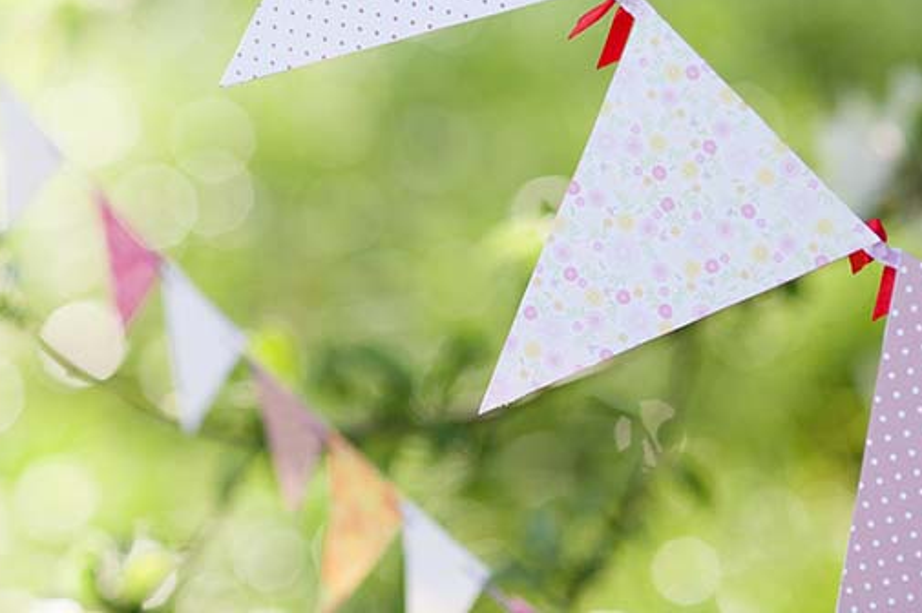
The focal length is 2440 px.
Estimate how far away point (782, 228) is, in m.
1.075
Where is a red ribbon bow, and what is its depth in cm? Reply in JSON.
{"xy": [614, 26], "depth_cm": 114.9}
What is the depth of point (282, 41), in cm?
112.6
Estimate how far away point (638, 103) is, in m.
1.094
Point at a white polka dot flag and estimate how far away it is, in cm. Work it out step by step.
Location: (667, 218)
Endpoints: (484, 411), (758, 115)
Size in the image = √((758 - 484)² + (411 - 115)²) = 403 px
Real size ≈ 17.8 cm
Depth = focal length · real size / size in the image = 2440 · 17.8 / 403 = 107.8 cm
